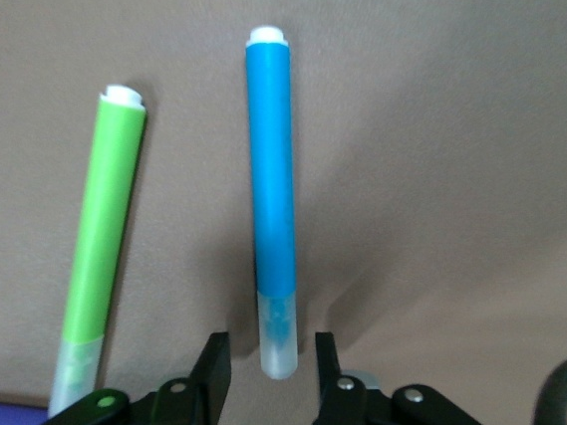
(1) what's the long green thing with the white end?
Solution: It's a green marker with a translucent cap.
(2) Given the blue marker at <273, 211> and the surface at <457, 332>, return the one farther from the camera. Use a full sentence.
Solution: From the camera's viewpoint, the farther of the blue marker at <273, 211> and the surface at <457, 332> is the surface at <457, 332>.
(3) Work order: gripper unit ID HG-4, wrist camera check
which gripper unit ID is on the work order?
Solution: The gripper unit ID is HG-4.
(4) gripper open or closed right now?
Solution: The gripper is open, with a gap between its two black fingers.
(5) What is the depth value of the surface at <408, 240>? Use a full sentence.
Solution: The surface at <408, 240> has a depth from the camera of 15.8 cm.
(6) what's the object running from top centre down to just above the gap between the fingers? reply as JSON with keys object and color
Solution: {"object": "marker", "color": "blue"}
